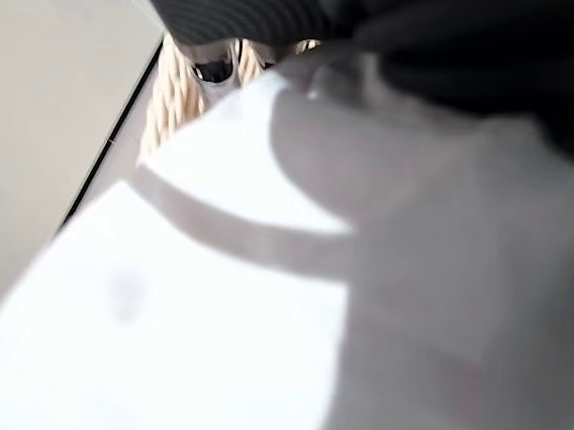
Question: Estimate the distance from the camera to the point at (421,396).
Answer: ~65 mm

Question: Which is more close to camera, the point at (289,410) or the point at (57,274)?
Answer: the point at (289,410)

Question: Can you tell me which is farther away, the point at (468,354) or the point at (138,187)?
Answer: the point at (138,187)

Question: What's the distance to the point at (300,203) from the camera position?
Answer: ~84 mm

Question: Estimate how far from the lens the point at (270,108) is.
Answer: ~86 mm

